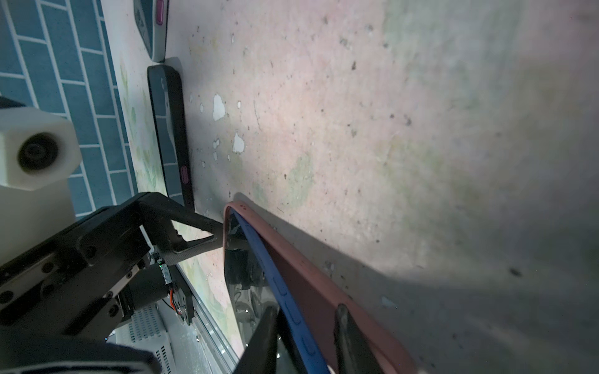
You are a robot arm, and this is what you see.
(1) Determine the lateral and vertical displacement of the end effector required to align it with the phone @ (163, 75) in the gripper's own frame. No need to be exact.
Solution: left: 13 centimetres / up: 9 centimetres
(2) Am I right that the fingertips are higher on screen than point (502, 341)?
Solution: yes
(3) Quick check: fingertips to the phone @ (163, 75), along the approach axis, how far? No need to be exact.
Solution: 17 centimetres
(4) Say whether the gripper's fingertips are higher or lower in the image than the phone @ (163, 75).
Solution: lower
